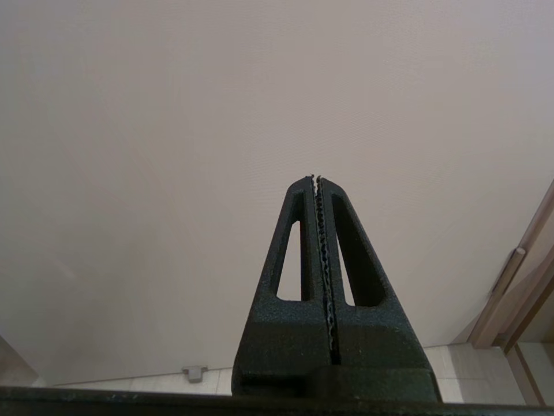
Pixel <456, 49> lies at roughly three hundred thirty-five millimetres from the camera.
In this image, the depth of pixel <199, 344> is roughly six hundred seventy-five millimetres.
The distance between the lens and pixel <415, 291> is six hundred nineteen millimetres.
